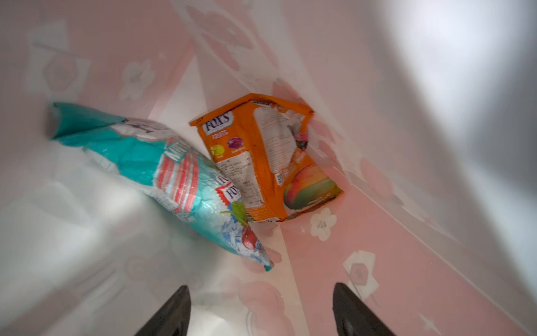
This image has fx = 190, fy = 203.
> How far am I from the teal-white packet located at (162, 174), measured at the fingertips (inches)? Format: JSON
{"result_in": 4.1}
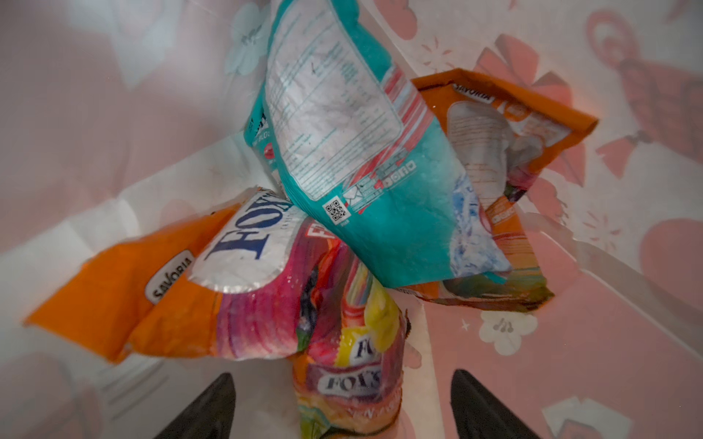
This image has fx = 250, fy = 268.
> How far am I from the teal-white packet located at (361, 152), measured at the fingertips (inches)? Format: JSON
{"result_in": 3.4}
